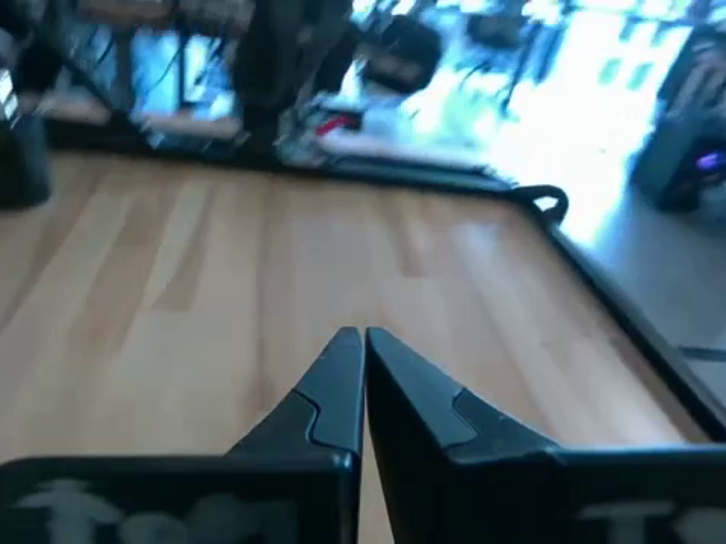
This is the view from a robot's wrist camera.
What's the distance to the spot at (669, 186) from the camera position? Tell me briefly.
Its depth is about 313 cm.

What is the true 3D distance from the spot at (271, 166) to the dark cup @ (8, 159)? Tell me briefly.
About 30 cm.

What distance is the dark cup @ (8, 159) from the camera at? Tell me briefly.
I'd say 44 cm.

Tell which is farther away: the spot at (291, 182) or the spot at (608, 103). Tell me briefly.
The spot at (608, 103) is further.

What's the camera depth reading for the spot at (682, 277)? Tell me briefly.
Estimated at 249 cm.

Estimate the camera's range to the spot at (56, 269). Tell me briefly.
Looks like 40 cm.

